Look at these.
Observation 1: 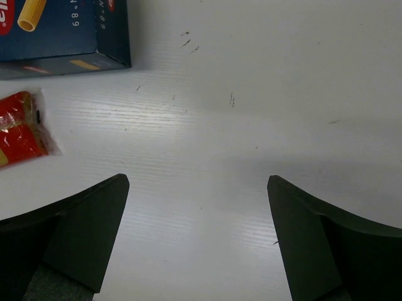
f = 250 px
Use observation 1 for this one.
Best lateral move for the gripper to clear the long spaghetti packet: right.
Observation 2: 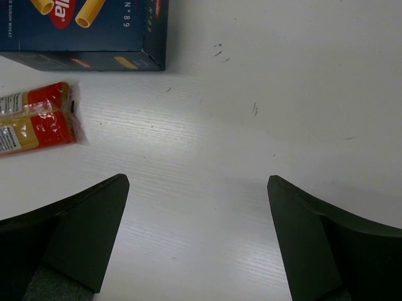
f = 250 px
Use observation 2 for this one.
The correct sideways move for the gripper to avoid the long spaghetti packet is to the right.
